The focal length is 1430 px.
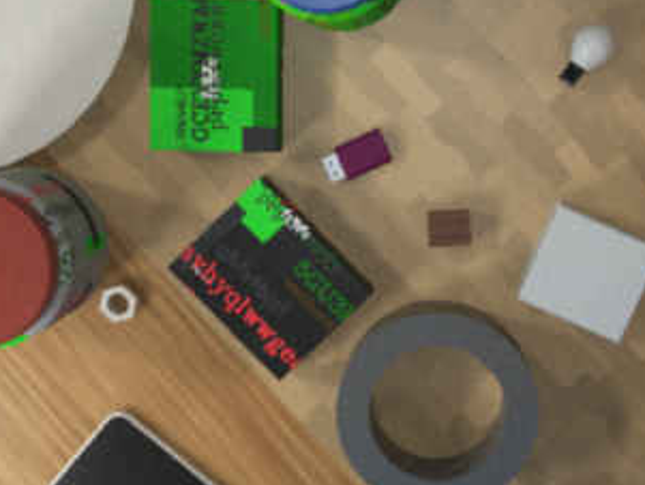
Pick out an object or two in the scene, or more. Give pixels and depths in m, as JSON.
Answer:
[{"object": "box", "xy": [215, 74], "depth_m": 0.790}, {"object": "block", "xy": [448, 228], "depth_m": 0.803}]

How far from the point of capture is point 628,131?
2.639 ft

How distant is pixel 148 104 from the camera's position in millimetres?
824

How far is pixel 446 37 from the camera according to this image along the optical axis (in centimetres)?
80.7

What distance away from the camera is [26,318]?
2.384ft

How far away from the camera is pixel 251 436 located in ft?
2.762

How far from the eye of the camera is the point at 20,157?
2.683 feet

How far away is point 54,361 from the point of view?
2.776ft
